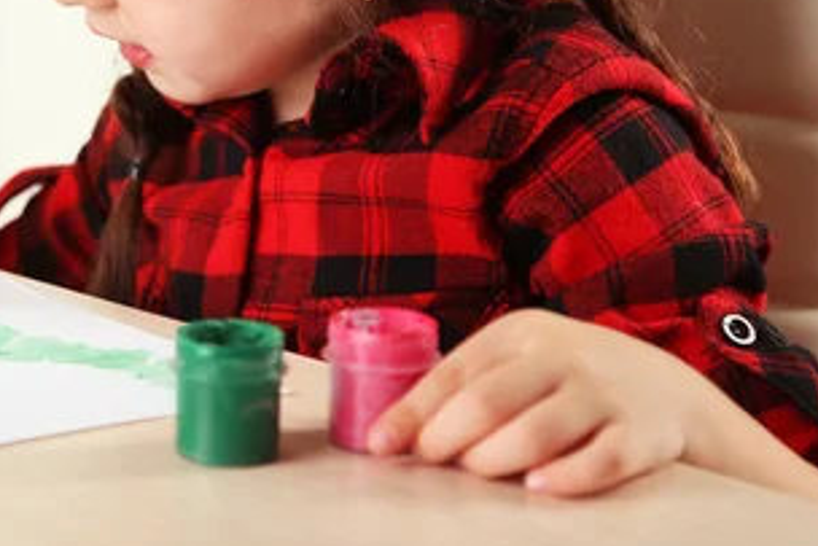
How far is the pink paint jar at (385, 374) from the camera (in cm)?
114.9
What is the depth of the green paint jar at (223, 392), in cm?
113.5
